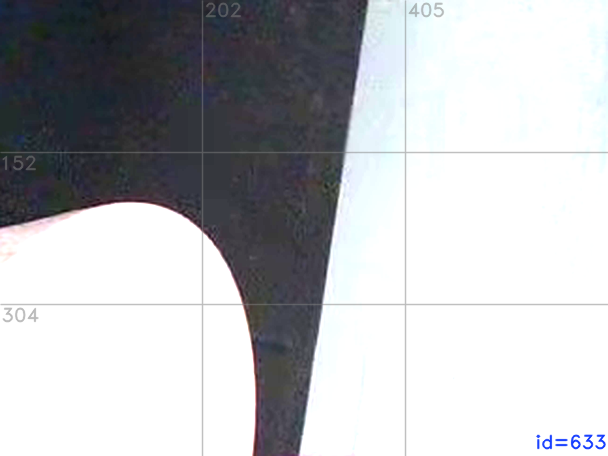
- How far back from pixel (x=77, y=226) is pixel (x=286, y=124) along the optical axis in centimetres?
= 28.1
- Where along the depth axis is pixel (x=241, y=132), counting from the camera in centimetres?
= 37.6
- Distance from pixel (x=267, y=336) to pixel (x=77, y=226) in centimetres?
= 28.2
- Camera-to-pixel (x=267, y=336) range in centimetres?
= 41.6
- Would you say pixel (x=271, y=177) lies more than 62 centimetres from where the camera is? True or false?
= false
